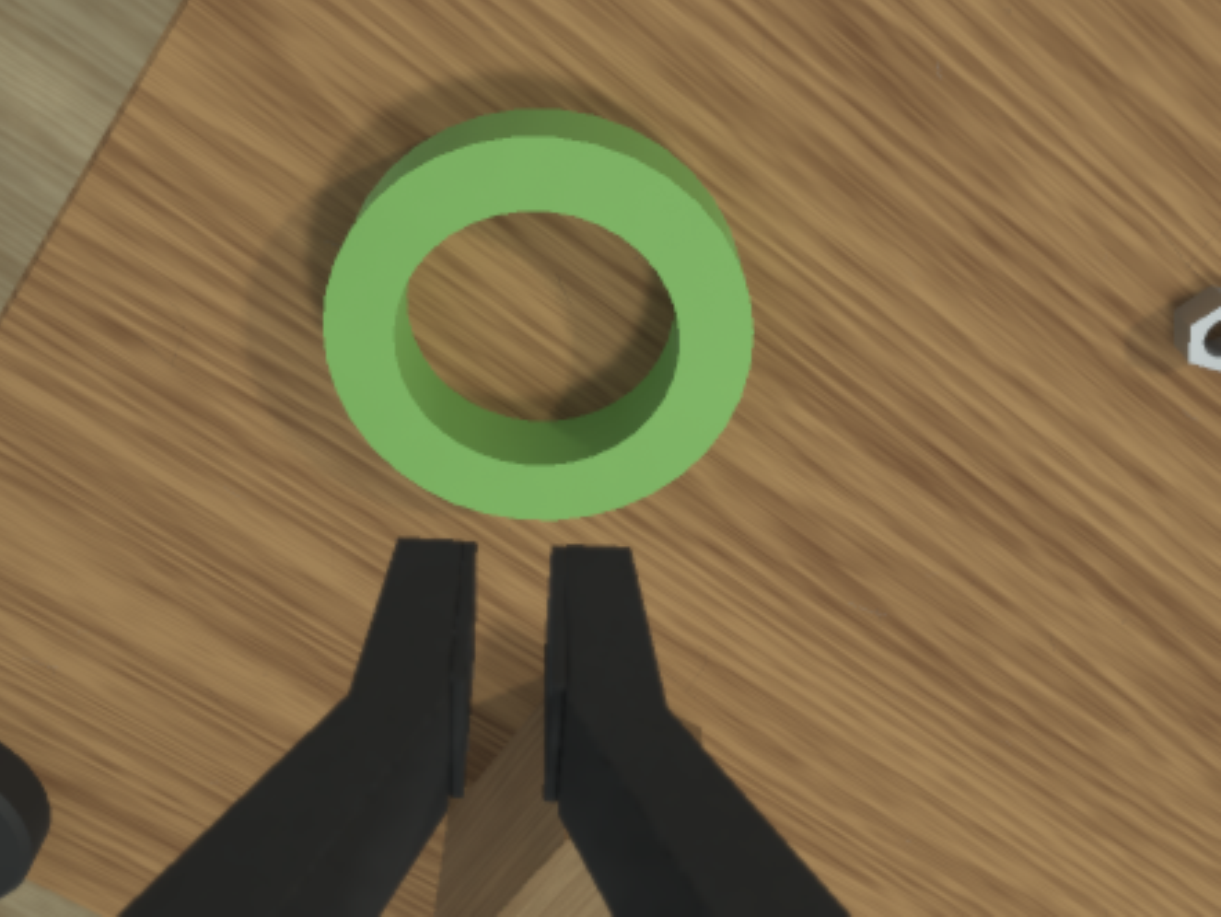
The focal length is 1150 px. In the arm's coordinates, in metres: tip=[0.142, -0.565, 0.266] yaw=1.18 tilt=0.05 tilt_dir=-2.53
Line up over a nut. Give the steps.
Nut: at (1197, 327)
Spot straight below the gripper: (558, 139)
Offset right in the picture ≈ 0.172 m
Offset up in the picture ≈ -0.047 m
Picture right, in the arm's axes = (cos(yaw), sin(yaw)) = (cos(1.18), sin(1.18)) = (0.381, 0.925)
Picture up, in the arm's axes = (-sin(yaw), cos(yaw)) = (-0.925, 0.381)
Move = offset right · picture right + offset up · picture up = 0.172 · (0.381, 0.925) + (-0.047) · (-0.925, 0.381) = (0.109, 0.141) m
Goal = tip + move = (0.142, -0.565) + (0.109, 0.141) = (0.251, -0.424) m
Length of the move = √(0.109² + 0.141²) = 0.178 m
Lined up before moving (within 0.02 m)? 0.178 ≥ 0.02, so no
